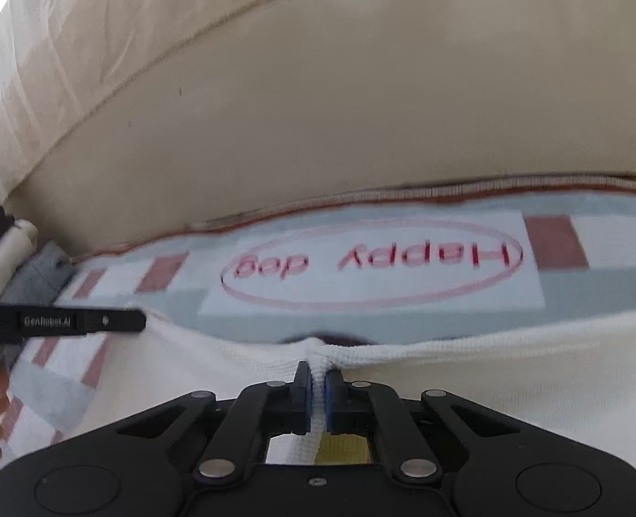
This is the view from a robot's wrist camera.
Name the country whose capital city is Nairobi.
Nairobi is the capital of Kenya.
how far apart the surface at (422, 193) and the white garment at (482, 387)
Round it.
22cm
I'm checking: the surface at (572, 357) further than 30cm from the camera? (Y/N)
N
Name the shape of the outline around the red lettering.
A long oval
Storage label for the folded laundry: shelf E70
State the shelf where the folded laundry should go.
The folded laundry should go on shelf E70.
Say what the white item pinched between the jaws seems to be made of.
It seems to be made of soft knitted fabric.
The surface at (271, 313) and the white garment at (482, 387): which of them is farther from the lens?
the surface at (271, 313)
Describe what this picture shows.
A black two-jawed gripper pinches a white cloth item above a patterned sheet with upside-down red lettering, with a large beige padded surface behind it and another black gripper part at the left.
